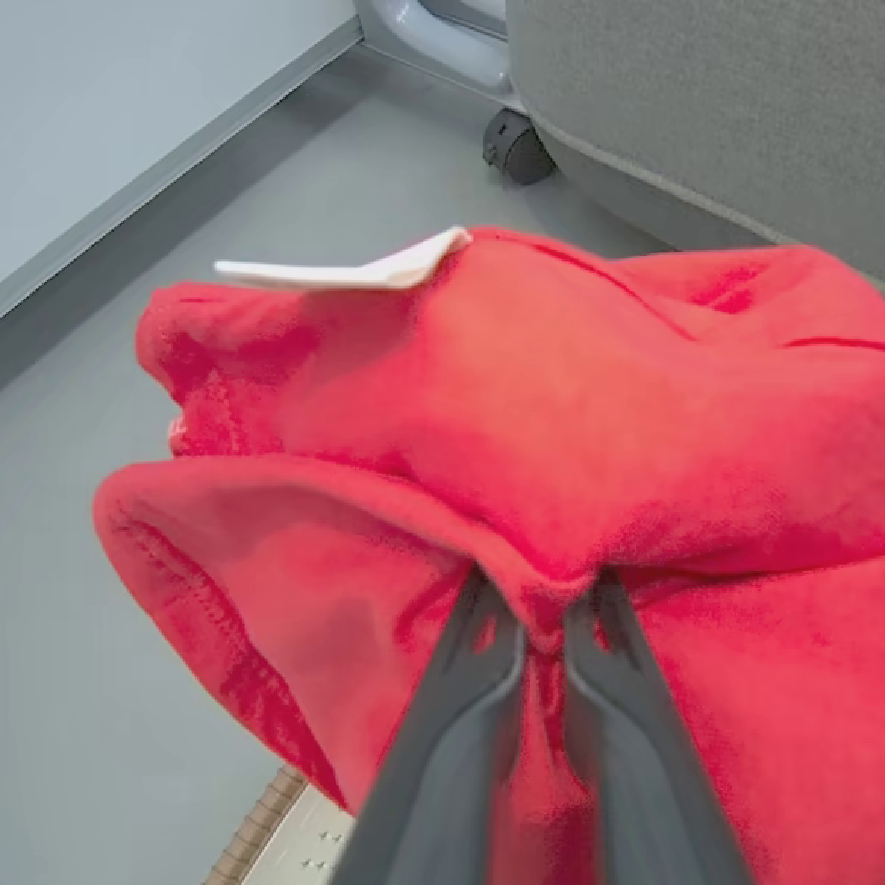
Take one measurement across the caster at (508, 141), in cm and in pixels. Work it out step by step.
Actual size ≈ 6.5 cm
Endpoints: (494, 117), (533, 184)
Apparent size = √((533 - 494)² + (184 - 117)²) = 78 px
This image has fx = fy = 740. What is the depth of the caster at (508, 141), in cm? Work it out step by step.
Depth = focal length · actual size / apparent size = 740 · 6.5 / 78 = 61.7 cm
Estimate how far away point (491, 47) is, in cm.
61.0
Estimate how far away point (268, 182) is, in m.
0.657
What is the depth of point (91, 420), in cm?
55.9
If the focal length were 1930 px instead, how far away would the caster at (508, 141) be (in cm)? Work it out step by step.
Depth = focal length · actual size / apparent size = 1930 · 6.5 / 78 = 160.8 cm
